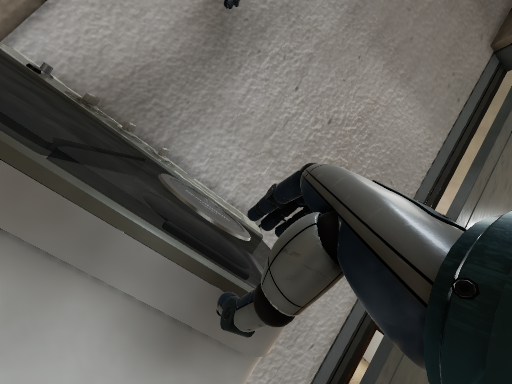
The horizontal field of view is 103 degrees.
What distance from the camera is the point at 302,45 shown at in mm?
663

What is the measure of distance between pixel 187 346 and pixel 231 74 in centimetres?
64.3

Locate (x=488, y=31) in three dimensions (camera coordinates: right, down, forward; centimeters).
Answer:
(102.8, -71.0, 89.5)

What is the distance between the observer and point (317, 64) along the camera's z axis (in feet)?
2.22

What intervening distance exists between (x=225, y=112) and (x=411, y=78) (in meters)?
0.74

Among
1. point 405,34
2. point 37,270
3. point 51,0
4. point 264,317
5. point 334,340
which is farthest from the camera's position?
point 405,34

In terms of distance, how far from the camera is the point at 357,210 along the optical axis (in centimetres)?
7.1

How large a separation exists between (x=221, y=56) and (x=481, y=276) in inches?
27.92

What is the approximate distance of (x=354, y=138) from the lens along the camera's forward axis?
2.327 ft

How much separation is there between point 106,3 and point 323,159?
2.412 feet

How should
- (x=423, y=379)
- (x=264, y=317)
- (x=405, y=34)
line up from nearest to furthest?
(x=264, y=317) < (x=405, y=34) < (x=423, y=379)

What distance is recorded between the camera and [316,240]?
0.08 meters

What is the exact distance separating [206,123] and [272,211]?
482 mm

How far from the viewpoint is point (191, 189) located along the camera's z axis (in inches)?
15.80

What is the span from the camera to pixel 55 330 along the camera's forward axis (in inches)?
6.72

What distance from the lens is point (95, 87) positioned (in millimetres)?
513

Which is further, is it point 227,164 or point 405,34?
point 405,34

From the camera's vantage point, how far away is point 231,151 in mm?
599

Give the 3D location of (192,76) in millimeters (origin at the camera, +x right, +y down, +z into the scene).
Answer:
(-180, -327, 574)

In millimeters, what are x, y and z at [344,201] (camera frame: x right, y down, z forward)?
(35, 4, 79)

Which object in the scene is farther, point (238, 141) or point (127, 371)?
point (238, 141)

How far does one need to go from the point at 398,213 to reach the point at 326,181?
0.123 feet

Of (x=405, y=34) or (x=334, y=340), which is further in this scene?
(x=405, y=34)
